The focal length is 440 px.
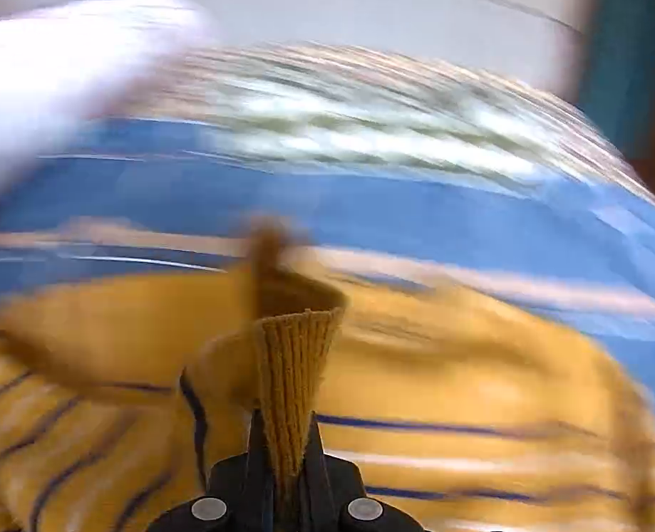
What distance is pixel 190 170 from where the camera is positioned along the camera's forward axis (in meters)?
0.515

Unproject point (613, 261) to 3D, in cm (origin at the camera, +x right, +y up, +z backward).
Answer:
(33.8, 1.3, -43.9)

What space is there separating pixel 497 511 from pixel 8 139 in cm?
57.5

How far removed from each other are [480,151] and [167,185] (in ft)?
1.460

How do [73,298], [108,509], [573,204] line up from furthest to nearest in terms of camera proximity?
[573,204], [73,298], [108,509]

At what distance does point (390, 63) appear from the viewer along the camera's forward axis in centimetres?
106.1

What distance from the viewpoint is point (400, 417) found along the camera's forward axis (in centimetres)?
26.0

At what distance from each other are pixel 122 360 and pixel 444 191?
15.77 inches

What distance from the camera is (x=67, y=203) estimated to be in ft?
1.461

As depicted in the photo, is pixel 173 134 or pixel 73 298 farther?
pixel 173 134

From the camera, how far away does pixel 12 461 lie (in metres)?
0.198

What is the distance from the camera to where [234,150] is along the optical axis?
0.547 meters

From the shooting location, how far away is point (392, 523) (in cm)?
7.0

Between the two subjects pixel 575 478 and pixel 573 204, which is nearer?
pixel 575 478

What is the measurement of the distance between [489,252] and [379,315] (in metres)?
0.163

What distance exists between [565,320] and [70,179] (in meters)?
0.586

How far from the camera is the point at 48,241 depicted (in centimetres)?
38.6

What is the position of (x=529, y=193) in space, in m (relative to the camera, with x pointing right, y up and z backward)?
(0.271, 0.101, -0.541)

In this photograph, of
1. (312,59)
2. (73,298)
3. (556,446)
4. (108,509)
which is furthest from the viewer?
(312,59)

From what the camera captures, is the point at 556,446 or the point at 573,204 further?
the point at 573,204

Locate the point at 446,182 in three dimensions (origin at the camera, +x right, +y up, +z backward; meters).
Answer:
(0.149, 0.105, -0.529)

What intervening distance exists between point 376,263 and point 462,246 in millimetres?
99

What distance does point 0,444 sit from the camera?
206mm
